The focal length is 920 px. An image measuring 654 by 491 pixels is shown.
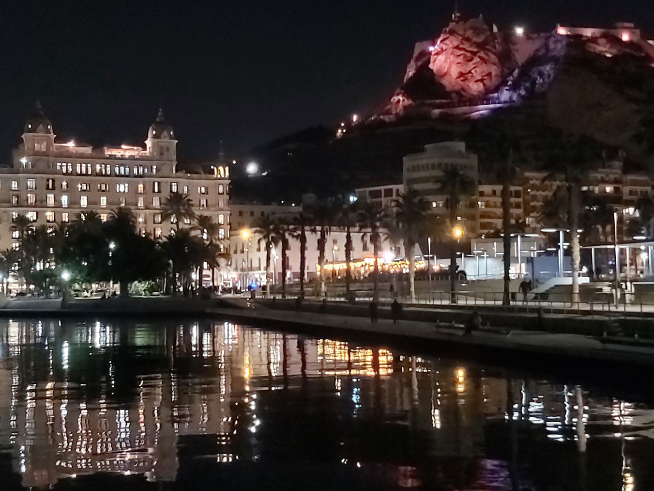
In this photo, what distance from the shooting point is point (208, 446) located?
61.4ft

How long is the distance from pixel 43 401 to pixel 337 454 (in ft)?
37.3

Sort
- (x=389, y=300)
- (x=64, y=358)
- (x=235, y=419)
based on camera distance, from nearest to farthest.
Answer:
1. (x=235, y=419)
2. (x=64, y=358)
3. (x=389, y=300)

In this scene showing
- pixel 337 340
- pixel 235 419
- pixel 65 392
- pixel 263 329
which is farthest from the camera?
pixel 263 329

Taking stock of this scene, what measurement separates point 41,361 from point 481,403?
21213mm

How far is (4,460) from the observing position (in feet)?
56.8

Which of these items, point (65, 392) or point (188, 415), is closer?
point (188, 415)

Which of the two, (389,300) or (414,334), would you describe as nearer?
(414,334)

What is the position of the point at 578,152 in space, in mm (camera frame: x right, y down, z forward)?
(17745, -6519, 65319)

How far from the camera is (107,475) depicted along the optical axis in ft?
52.6

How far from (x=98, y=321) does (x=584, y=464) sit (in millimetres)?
65512

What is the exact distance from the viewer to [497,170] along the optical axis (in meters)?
64.7

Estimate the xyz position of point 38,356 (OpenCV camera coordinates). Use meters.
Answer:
(-13.04, 5.00, 41.29)

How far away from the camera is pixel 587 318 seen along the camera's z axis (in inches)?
1555

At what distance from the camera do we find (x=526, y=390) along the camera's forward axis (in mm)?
27075

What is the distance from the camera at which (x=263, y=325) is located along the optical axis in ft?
210

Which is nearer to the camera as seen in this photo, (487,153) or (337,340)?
(337,340)

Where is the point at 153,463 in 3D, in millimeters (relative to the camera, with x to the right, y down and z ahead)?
(-3229, 4051, 17043)

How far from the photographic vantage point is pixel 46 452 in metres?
18.0

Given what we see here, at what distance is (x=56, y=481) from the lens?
1562 centimetres

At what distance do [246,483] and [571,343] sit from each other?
21.3m

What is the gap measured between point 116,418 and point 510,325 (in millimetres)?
26898

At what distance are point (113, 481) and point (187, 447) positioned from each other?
3101 millimetres
